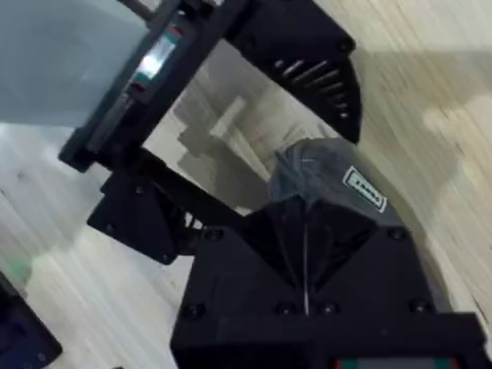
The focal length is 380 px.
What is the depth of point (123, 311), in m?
0.37
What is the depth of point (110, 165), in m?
0.18
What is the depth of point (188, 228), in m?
0.23
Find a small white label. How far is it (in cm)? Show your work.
Position in the image: (356, 182)
Endpoints: (347, 173), (384, 209)
Span in pixels = √((384 − 347)² + (209 − 173)²) = 52 px
Physical span ≈ 3.8 cm
Depth = focal length × physical span / span in pixels = 380 × 3.8 / 52 = 27.8 cm
